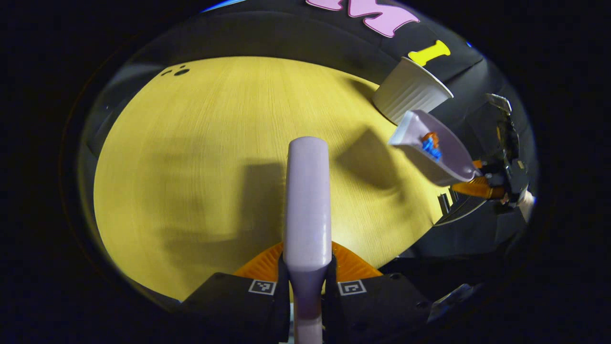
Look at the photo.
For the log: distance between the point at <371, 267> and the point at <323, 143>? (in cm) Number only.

12.5

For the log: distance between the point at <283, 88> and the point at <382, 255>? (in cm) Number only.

41.6

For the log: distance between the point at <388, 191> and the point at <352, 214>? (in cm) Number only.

10.7

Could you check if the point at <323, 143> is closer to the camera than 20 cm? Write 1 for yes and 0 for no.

1

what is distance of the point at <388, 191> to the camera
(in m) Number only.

0.259

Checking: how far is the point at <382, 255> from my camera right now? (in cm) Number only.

19.4

